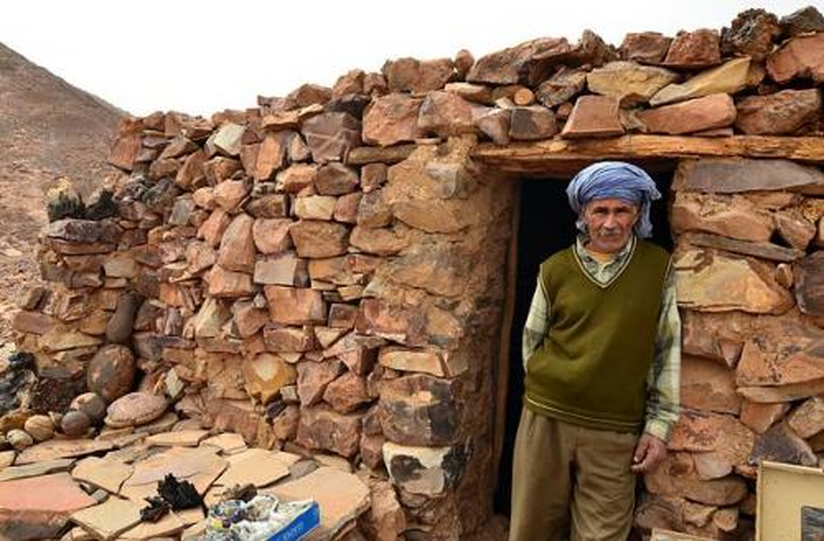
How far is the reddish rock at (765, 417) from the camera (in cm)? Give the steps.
Edge pixels: (741, 408), (788, 410)
Real size ~ 18.5 cm
Size in the image = sqrt((788 - 741)**2 + (410 - 408)**2) = 47 px
Focal length ~ 580 px
Depth = focal length * real size / size in the image = 580 * 18.5 / 47 = 228.3 cm
